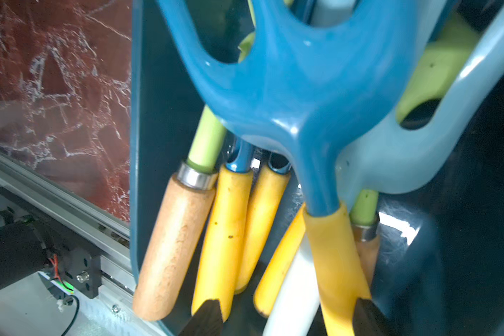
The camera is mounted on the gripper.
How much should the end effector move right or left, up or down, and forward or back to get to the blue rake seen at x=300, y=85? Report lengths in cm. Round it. Right 0 centimetres, up 8 centimetres, forward 1 centimetre
